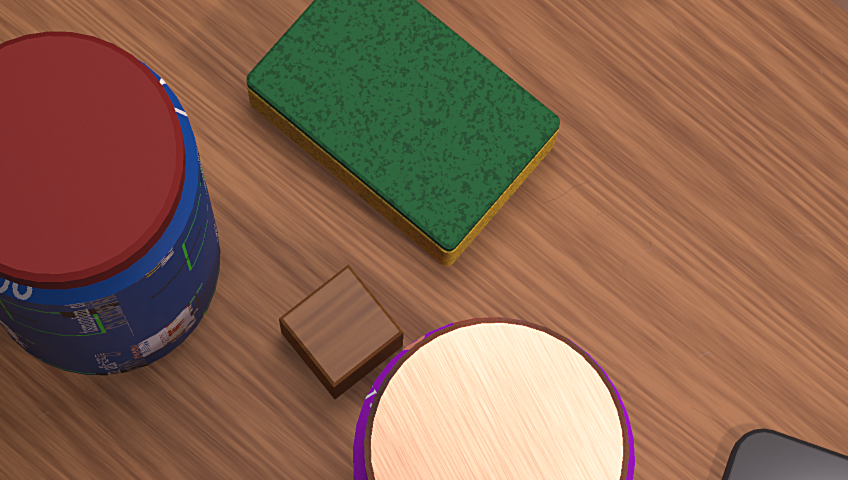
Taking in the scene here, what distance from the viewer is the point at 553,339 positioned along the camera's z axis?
32.93 inches

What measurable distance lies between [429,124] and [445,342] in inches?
4.74

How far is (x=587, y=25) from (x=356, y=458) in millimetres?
205

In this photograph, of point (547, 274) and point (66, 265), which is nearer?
point (66, 265)

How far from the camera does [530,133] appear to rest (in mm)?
934

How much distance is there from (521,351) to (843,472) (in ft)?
0.512

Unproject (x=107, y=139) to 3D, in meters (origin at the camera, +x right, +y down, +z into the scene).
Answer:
(-0.090, -0.029, 0.806)

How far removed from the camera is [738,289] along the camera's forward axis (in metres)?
0.957

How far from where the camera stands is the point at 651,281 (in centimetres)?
95.7

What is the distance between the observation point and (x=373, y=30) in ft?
3.086

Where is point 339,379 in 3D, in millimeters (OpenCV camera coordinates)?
(-28, 45, 919)

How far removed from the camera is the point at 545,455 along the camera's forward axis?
0.829 meters

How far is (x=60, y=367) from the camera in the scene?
3.071 ft

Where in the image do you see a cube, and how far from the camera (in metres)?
(341, 332), 0.922 metres

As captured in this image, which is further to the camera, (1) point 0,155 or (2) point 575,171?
(2) point 575,171

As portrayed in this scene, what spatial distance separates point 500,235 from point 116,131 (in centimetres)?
19.3

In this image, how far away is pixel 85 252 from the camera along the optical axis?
799mm

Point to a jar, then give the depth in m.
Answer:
(98, 207), 0.801 m
